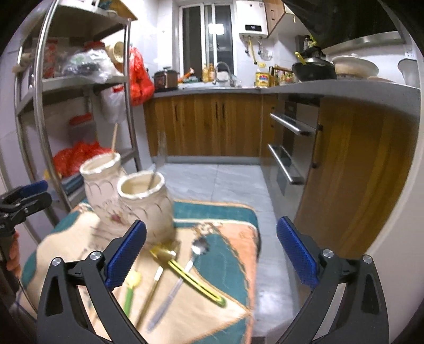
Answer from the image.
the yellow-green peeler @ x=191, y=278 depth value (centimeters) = 18.5
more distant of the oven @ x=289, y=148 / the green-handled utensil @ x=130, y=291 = oven
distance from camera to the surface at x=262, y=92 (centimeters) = 123.1
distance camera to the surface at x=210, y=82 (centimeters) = 179.7
